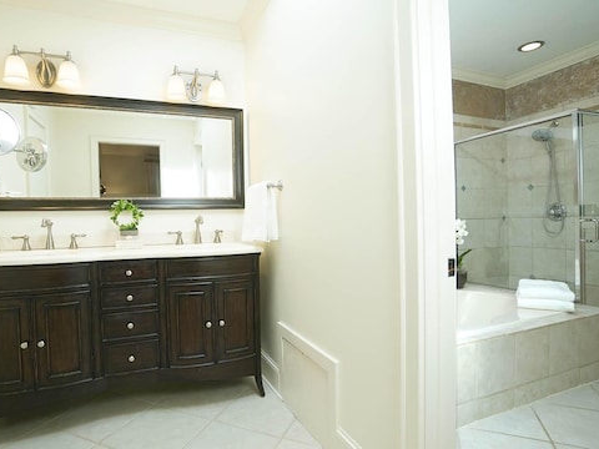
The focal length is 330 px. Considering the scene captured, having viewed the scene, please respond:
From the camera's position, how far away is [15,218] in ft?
6.05

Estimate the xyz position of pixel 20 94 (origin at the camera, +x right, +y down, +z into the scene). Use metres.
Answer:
(-1.70, -0.79, 1.85)

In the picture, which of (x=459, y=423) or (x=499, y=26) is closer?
(x=459, y=423)

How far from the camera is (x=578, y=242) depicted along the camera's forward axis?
2.59m

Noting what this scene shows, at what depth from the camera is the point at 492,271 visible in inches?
122

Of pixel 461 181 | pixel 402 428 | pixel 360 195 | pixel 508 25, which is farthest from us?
pixel 461 181

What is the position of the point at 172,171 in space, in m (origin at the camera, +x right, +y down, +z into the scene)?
(-0.89, -0.37, 2.21)

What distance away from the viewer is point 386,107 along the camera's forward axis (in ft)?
3.64

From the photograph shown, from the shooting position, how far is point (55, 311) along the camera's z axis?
1.52m

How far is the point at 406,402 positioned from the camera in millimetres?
1037

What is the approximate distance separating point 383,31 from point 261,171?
1269 mm

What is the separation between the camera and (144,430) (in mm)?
1589

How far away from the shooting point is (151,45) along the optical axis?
2153 mm

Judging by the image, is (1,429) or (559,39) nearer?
(1,429)

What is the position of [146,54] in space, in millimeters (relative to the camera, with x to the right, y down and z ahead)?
(-1044, -1154, 2141)

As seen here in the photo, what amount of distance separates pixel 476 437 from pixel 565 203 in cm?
198

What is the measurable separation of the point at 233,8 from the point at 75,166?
4.83 ft

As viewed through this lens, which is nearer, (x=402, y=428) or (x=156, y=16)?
(x=402, y=428)

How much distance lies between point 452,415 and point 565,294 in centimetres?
158

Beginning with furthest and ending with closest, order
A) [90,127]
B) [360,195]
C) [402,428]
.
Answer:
1. [90,127]
2. [360,195]
3. [402,428]

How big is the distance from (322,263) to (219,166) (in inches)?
48.6

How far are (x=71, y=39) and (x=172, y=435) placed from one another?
2.40 m

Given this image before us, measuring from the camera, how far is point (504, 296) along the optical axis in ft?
8.28
